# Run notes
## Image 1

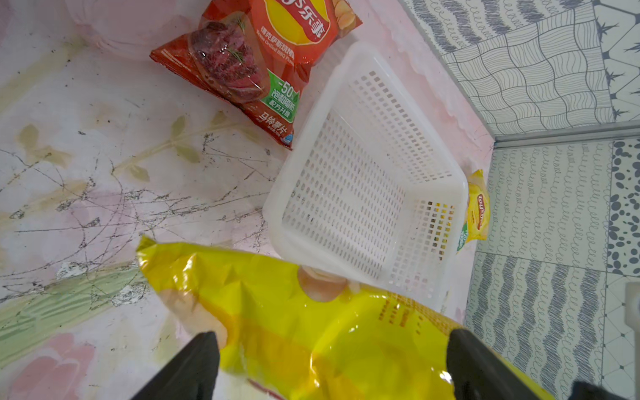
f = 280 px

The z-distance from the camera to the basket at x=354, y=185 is 474 mm.
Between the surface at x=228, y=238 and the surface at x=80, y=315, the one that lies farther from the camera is the surface at x=228, y=238.
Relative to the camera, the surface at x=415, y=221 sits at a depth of 543 mm.
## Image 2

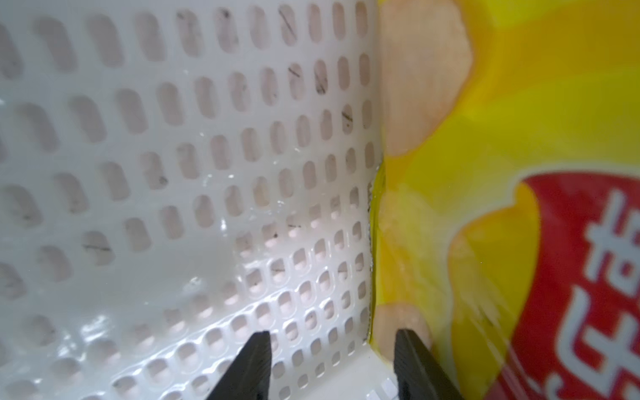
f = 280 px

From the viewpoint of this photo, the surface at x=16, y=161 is 72 mm away.
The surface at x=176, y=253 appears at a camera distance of 99 mm.
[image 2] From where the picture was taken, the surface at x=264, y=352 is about 90 mm away.
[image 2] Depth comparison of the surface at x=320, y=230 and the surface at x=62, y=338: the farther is the surface at x=320, y=230.
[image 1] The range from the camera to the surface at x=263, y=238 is 381 mm.
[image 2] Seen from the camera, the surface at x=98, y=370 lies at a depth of 98 mm.
